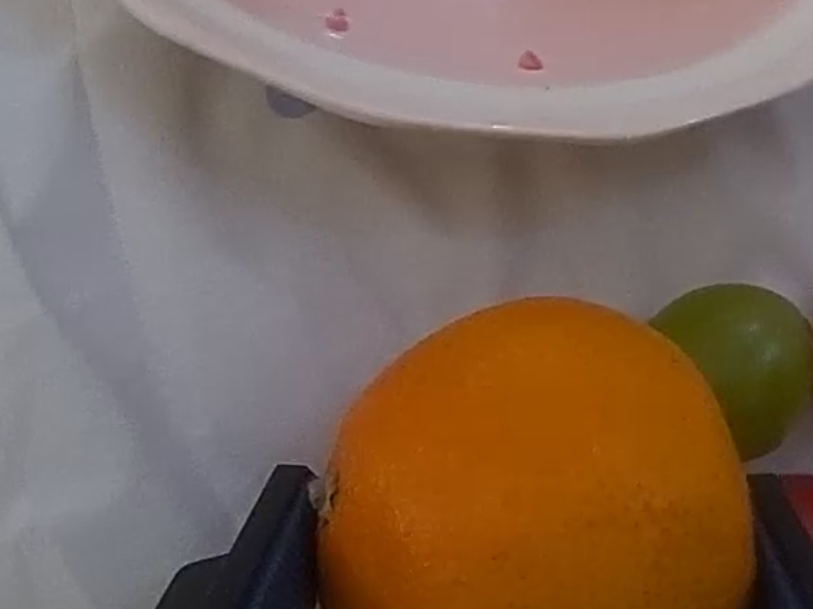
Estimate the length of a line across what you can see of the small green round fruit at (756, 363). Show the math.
Actual size ≈ 2.8 cm
Edge pixels: (705, 287), (795, 420)
Size in pixels = √((795 − 705)² + (420 − 287)²) = 161 px
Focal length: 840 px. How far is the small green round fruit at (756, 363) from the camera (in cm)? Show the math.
Distance = focal length × actual size ÷ size in pixels = 840 × 2.8 ÷ 161 = 14.6 cm
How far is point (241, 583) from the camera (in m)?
0.09
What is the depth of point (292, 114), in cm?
14.3
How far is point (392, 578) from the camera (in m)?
0.09
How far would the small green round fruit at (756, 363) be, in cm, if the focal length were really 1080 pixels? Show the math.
Distance = focal length × actual size ÷ size in pixels = 1080 × 2.8 ÷ 161 = 18.8 cm
